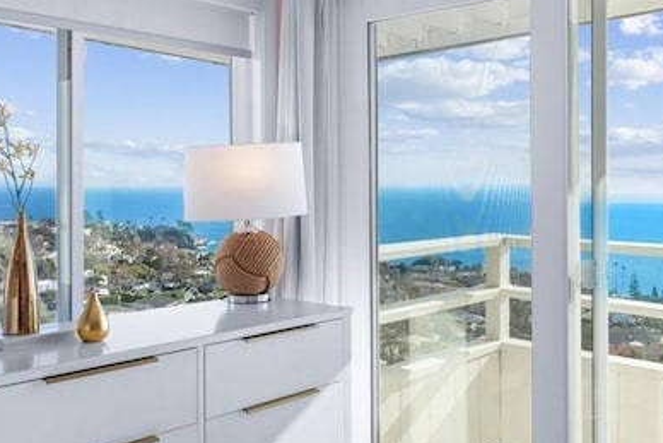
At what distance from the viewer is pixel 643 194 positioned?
222 centimetres

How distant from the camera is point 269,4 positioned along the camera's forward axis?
3006mm

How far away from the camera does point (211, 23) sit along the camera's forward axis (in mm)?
2852

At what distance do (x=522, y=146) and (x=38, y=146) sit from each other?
168 centimetres

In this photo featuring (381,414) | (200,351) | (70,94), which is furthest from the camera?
(381,414)

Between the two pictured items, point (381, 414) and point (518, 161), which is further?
point (381, 414)

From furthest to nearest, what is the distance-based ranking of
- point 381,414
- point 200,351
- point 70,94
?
point 381,414, point 70,94, point 200,351

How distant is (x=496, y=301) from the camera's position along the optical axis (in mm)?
2600

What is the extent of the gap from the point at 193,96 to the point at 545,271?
1542mm

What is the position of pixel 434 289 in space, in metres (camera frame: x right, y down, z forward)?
(0.40, 0.26, 2.79)

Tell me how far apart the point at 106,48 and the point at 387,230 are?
1.29 metres

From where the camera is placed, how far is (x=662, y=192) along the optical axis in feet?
7.16

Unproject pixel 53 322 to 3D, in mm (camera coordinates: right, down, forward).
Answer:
(-970, 350, 2511)

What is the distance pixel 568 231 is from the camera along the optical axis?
233cm

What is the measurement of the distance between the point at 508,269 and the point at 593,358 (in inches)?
16.3

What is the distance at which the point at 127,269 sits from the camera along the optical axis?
2.74 metres

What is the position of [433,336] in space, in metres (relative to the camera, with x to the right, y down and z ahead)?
(0.40, 0.44, 2.80)

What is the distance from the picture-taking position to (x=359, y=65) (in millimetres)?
2910

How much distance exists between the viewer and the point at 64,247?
8.25 feet

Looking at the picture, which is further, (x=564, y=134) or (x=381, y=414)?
(x=381, y=414)

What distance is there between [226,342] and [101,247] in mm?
756

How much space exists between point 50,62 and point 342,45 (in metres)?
1.16
